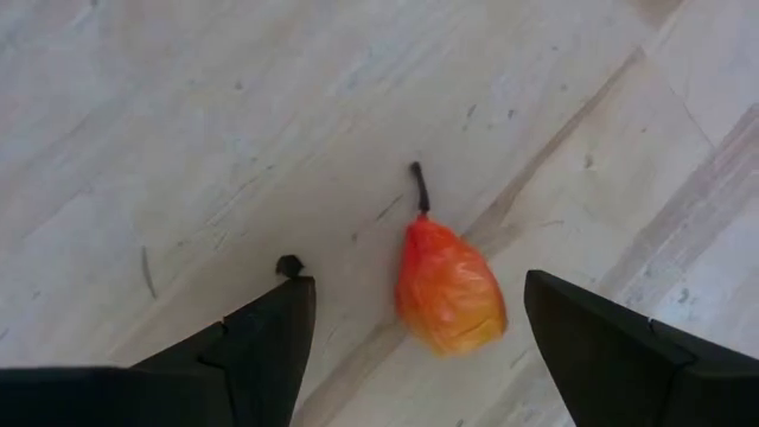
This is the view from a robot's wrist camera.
fingertip-to-long red-orange-yellow toy fruit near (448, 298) lateral offset: right: 0.6 centimeters
